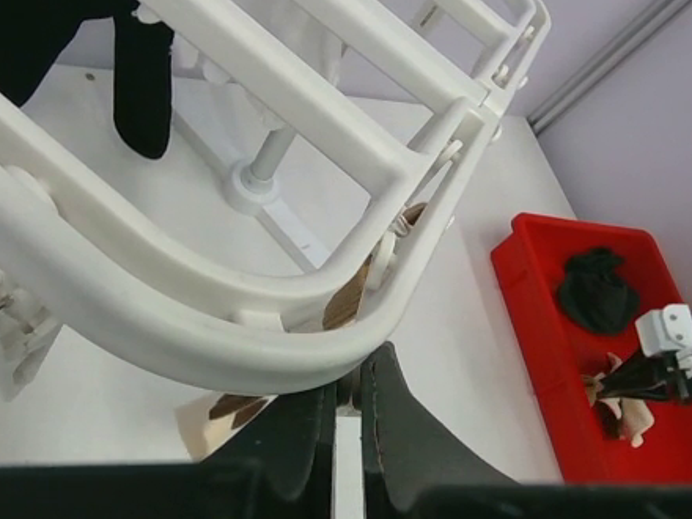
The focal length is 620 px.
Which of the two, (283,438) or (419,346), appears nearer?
(283,438)

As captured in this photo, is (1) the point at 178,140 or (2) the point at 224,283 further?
(1) the point at 178,140

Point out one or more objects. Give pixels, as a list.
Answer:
- hanger [198,324]

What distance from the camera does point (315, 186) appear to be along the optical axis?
74.2 cm

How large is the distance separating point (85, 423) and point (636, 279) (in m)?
0.804

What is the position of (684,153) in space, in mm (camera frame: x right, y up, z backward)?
(495, 155, -894)

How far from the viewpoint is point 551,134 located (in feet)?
3.568

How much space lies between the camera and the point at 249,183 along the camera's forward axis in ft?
2.168

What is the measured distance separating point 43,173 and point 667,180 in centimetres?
97.4

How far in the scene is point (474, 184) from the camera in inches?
35.86

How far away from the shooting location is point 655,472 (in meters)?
0.786

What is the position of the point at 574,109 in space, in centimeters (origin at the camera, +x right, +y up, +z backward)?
(38.8, 25.4, -104.5)

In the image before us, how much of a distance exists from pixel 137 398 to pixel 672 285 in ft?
2.514

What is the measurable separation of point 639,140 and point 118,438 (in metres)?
0.855

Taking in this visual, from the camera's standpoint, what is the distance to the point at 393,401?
10.1cm

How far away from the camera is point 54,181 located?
0.111 metres

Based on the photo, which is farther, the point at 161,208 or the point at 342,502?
the point at 161,208

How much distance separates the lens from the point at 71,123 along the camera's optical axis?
621mm
